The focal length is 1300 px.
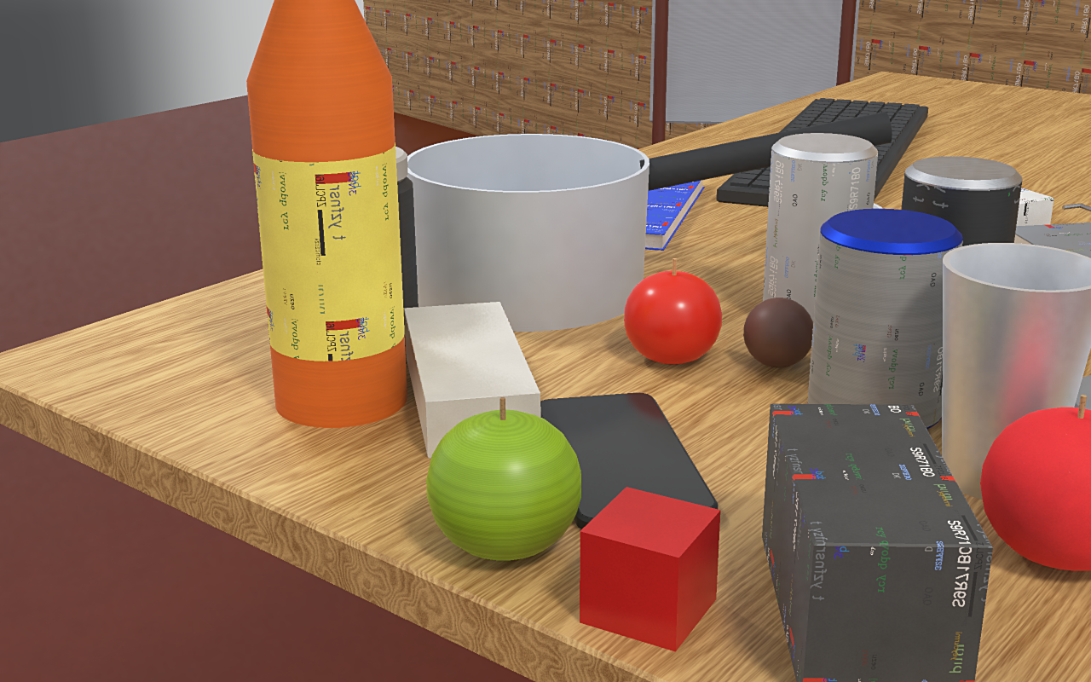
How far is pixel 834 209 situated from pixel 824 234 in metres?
0.121

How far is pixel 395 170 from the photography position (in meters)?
0.703

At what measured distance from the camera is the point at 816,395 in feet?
2.364

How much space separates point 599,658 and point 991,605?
17.1 centimetres

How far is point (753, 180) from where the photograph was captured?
3.812 ft

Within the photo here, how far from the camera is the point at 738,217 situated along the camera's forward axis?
3.630 feet

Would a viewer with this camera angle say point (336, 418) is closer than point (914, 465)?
No

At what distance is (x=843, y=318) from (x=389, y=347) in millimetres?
247

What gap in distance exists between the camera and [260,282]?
0.955m

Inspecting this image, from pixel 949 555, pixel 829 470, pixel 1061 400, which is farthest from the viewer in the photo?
pixel 1061 400

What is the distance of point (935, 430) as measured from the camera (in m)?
0.714

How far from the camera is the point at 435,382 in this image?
69.6 cm

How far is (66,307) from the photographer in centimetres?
333.1

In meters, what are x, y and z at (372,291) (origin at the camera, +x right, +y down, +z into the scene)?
(-0.093, -0.026, 0.703)

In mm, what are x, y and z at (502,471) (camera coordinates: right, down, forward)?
(-18, 55, 555)

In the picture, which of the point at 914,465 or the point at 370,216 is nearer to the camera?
the point at 914,465

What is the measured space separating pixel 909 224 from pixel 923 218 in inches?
0.60
